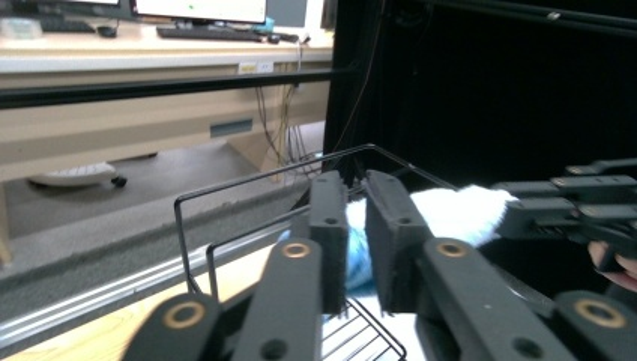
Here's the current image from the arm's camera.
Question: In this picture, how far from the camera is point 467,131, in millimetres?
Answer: 1269

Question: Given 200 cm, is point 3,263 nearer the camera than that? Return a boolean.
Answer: True

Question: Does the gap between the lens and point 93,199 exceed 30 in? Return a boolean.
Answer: True

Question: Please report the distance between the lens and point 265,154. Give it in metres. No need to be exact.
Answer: 1.84

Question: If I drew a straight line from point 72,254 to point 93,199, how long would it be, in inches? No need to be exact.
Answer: 14

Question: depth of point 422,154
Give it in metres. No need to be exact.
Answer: 1.49

